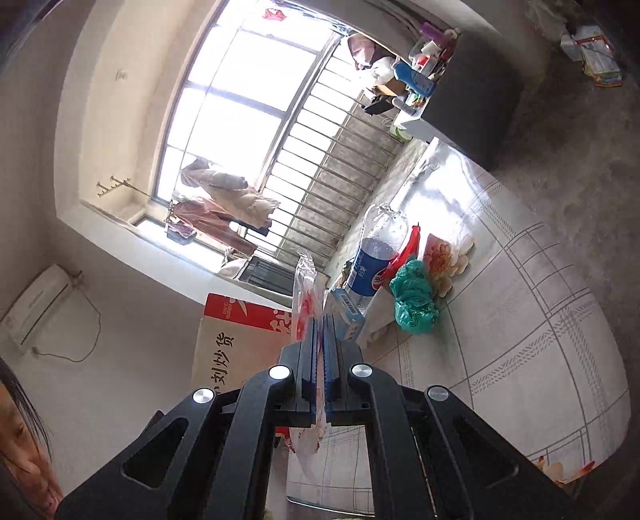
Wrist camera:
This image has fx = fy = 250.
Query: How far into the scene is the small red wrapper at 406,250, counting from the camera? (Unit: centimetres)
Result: ~34.3 centimetres
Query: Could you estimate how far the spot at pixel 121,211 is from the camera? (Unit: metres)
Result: ~2.387 metres
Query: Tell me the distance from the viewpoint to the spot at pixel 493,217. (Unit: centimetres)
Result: ~24.4 centimetres
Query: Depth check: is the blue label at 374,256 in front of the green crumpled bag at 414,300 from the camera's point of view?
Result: no
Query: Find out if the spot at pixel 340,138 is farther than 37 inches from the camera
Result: yes
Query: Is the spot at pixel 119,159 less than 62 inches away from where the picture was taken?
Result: no
